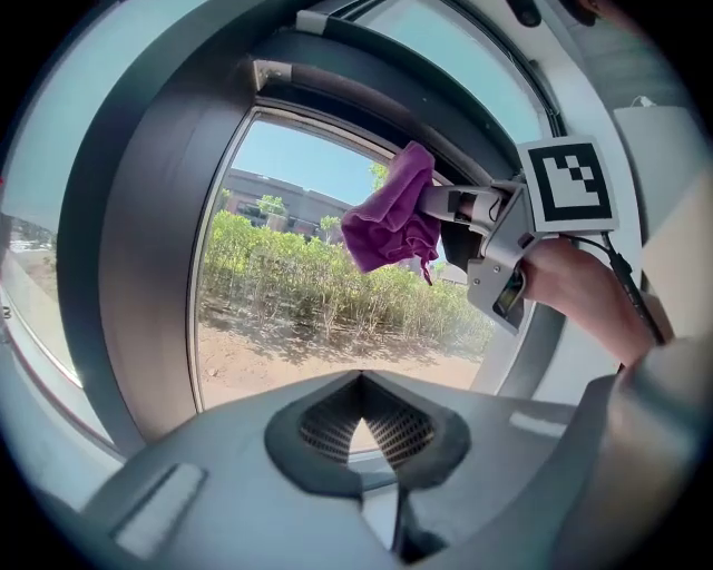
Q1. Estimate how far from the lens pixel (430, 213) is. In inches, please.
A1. 6.0 in.

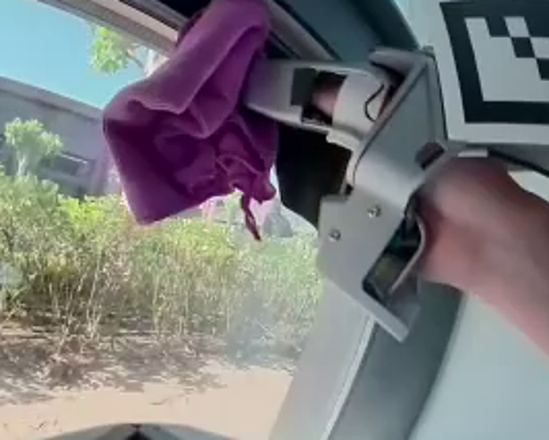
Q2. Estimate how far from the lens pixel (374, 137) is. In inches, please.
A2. 5.6 in.

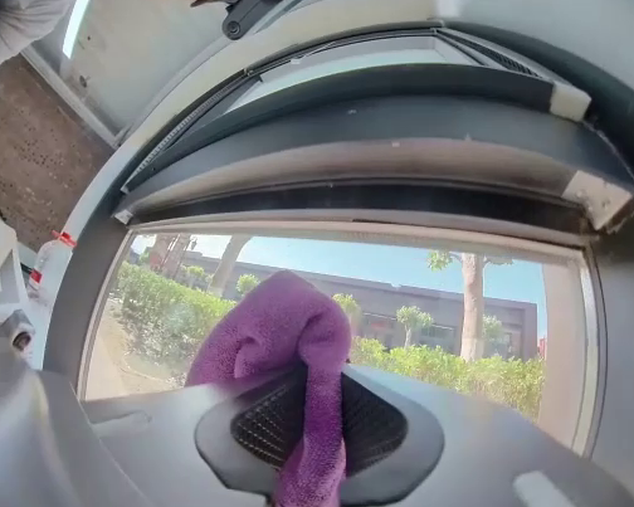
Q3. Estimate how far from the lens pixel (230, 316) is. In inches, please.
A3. 3.8 in.

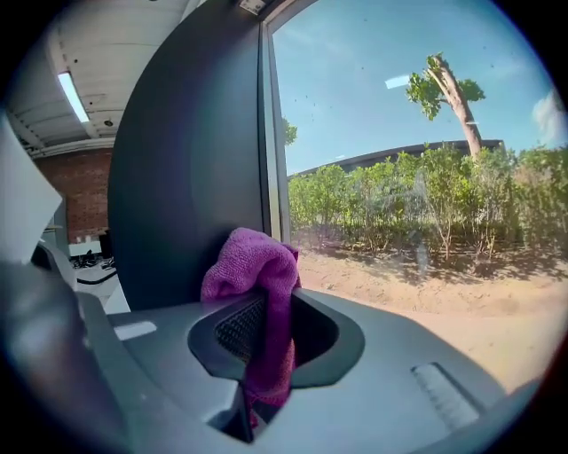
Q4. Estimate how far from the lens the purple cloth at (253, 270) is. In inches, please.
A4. 3.7 in.

